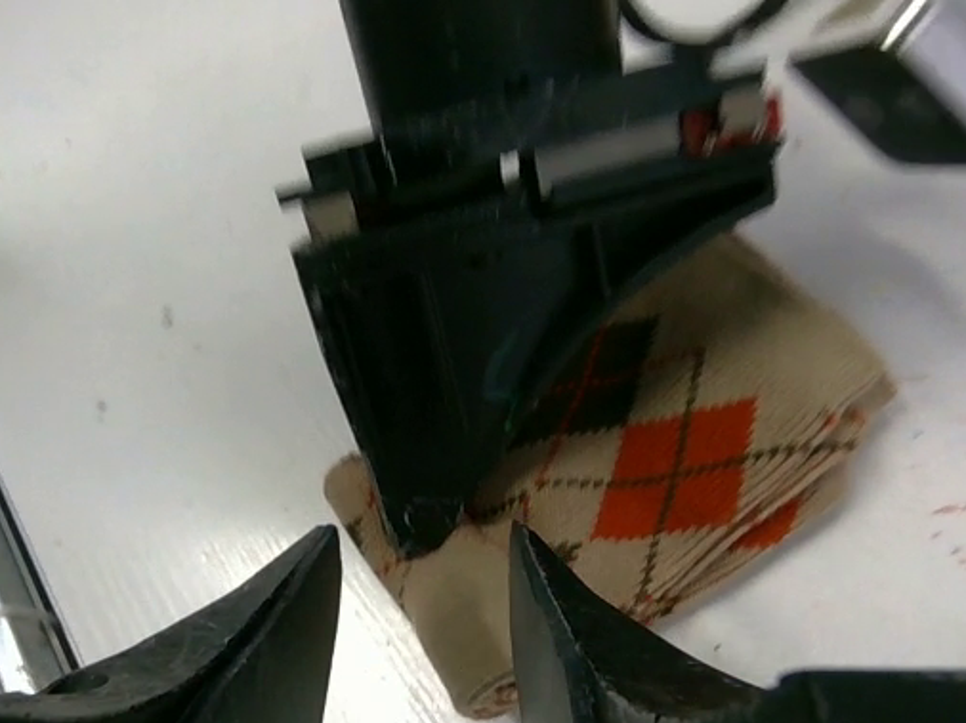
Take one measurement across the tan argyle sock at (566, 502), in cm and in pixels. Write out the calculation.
Physical size ~ 13.2 cm
Opposite edges: (397, 602), (854, 332)
Size in the image = sqrt((854 - 397)**2 + (602 - 332)**2) = 531 px
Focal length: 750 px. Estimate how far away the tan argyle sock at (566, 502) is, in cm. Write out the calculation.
Depth = focal length * physical size / size in the image = 750 * 13.2 / 531 = 18.6 cm
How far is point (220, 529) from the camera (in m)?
0.240
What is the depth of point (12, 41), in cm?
36.5
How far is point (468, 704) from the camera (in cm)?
17.9
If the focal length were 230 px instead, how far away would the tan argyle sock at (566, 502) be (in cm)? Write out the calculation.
Depth = focal length * physical size / size in the image = 230 * 13.2 / 531 = 5.7 cm
